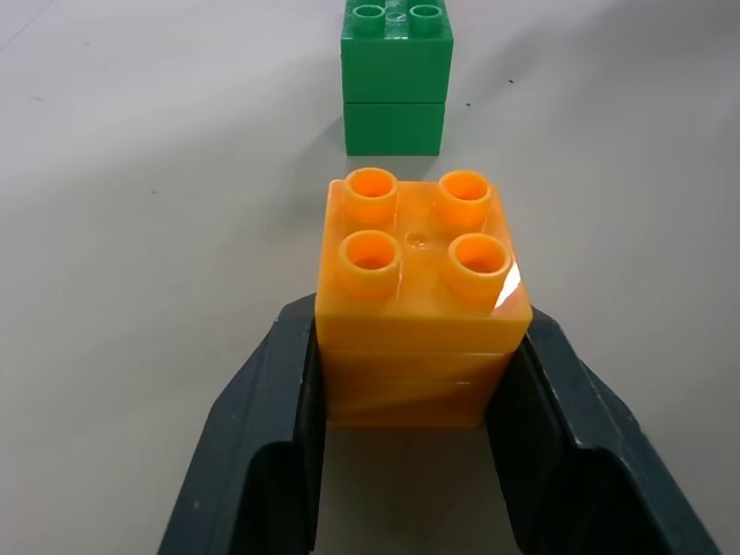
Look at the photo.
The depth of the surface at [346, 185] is 3.1 in.
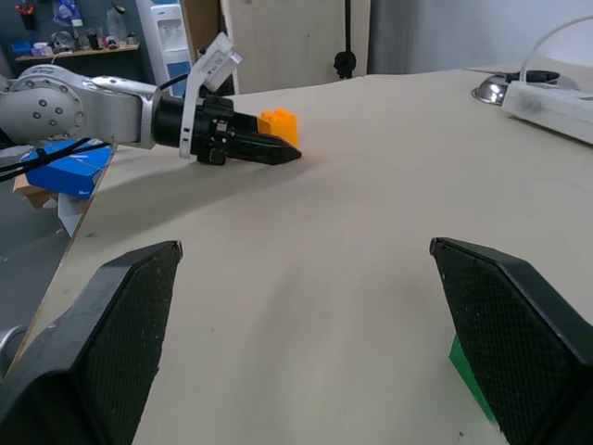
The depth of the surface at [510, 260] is 3.0 in.
